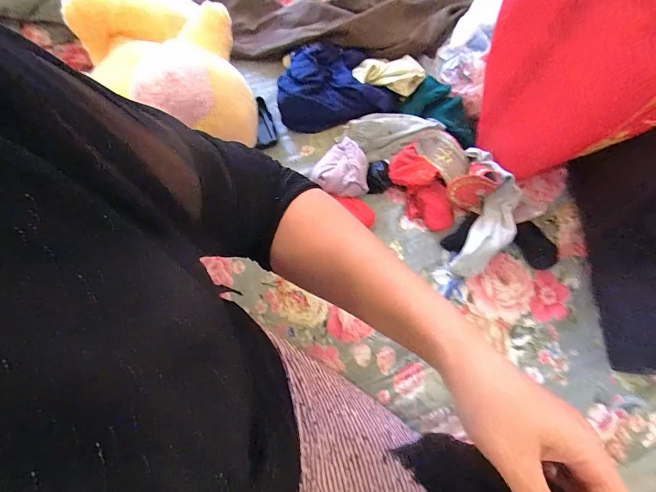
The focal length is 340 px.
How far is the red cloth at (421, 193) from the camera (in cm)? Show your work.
Endpoints: (405, 146), (444, 230)
Actual size ≈ 14.3 cm
Size in the image = √((444 − 405)² + (230 − 146)²) = 93 px
Depth = focal length × actual size / size in the image = 340 × 14.3 / 93 = 52.3 cm
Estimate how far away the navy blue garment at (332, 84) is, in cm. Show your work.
Endpoints: (276, 98), (399, 98)
Actual size ≈ 21.6 cm
Size in the image = 399 − 276 = 123 px
Depth = focal length × actual size / size in the image = 340 × 21.6 / 123 = 59.7 cm
